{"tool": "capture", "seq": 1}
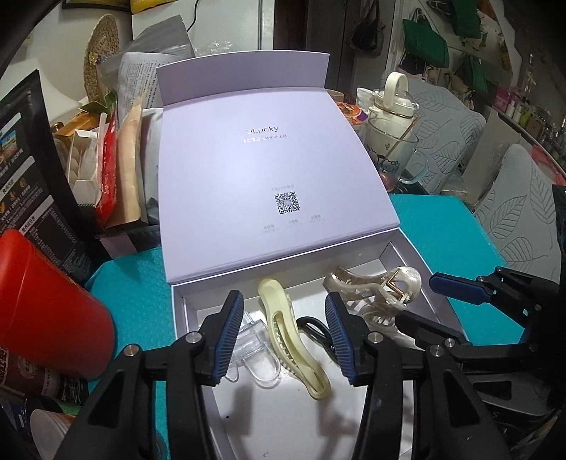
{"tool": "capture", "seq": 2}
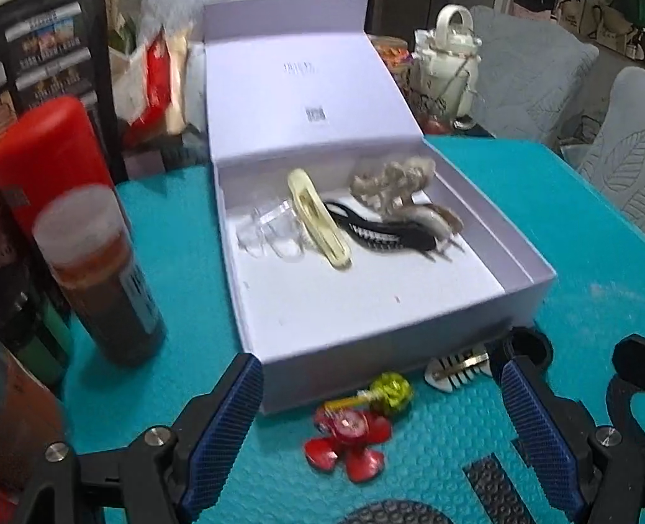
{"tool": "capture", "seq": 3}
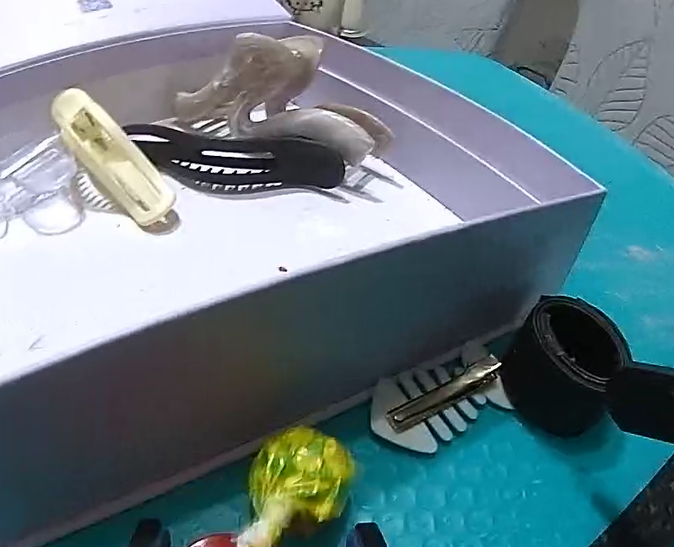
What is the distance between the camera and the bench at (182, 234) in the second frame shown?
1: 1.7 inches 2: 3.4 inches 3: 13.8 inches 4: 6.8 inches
3: 13.8 inches
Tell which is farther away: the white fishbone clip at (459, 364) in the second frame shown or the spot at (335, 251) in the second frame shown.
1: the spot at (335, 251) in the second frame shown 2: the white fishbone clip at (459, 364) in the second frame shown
1: the spot at (335, 251) in the second frame shown
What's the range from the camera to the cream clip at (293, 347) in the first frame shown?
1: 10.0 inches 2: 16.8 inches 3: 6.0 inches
3: 6.0 inches
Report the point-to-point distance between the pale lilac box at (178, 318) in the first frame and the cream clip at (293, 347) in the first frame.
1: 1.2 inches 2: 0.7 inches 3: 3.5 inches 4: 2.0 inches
3: 3.5 inches
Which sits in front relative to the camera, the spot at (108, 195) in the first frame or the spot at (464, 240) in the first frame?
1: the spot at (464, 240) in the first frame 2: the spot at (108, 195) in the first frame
2: the spot at (108, 195) in the first frame
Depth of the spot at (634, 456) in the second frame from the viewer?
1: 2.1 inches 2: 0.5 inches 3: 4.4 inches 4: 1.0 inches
1: 2.1 inches
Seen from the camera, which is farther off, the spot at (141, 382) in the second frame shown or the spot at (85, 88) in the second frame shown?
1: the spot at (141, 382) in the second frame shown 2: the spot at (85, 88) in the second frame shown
2: the spot at (85, 88) in the second frame shown
